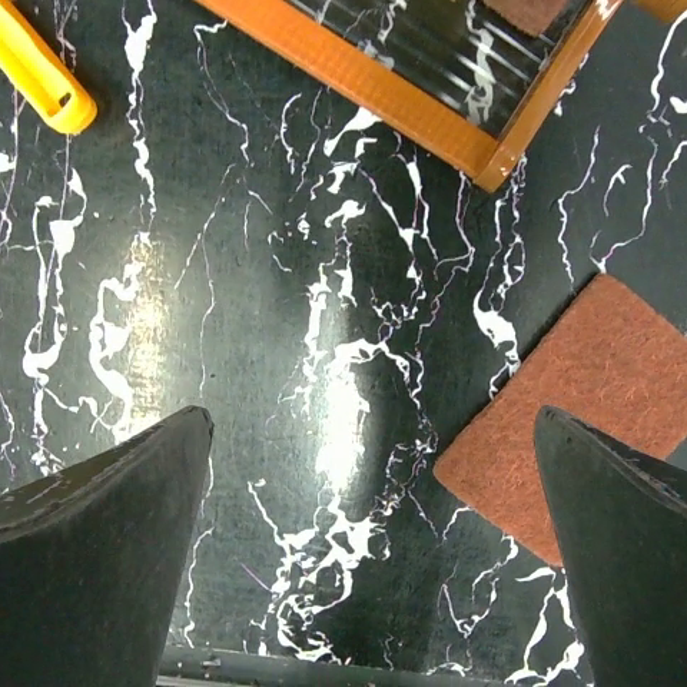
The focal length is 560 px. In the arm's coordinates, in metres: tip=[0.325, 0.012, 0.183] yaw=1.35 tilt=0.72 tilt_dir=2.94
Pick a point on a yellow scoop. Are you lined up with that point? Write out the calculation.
Yellow scoop: at (49, 72)
Spot straight below the gripper: (383, 339)
Error right in the picture ~ -0.161 m
Error up in the picture ~ 0.136 m
Picture right, in the arm's axes = (cos(yaw), sin(yaw)) = (cos(1.35), sin(1.35)) = (0.219, 0.976)
Picture up, in the arm's axes = (-sin(yaw), cos(yaw)) = (-0.976, 0.219)
Move = error right * picture right + error up * picture up = -0.161 * (0.219, 0.976) + 0.136 * (-0.976, 0.219) = (-0.168, -0.127) m
Goal = tip + move = (0.325, 0.012) + (-0.168, -0.127) = (0.157, -0.115) m
Length of the move = sqrt((-0.168)**2 + (-0.127)**2) = 0.211 m
Lined up (within 0.02 m)? 0.211 >= 0.02, so no
